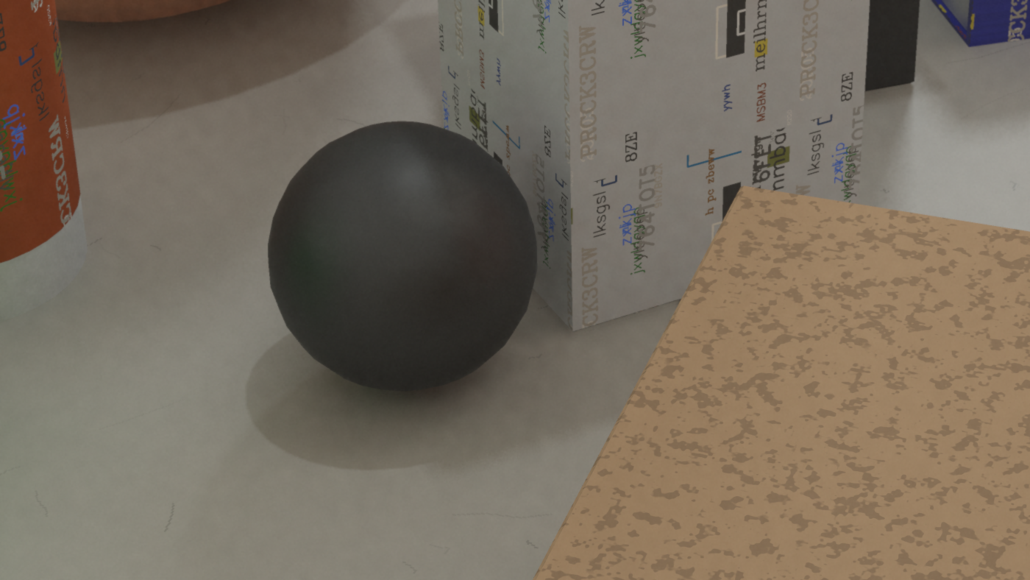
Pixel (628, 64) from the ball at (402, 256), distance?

Approximately 6.5 cm

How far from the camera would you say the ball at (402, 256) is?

Approximately 53.7 cm

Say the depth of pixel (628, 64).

Approximately 55.9 cm

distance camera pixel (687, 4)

Approximately 55.8 cm

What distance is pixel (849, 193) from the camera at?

Approximately 60.6 cm

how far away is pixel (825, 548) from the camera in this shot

Approximately 39.8 cm

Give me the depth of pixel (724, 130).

Approximately 58.0 cm

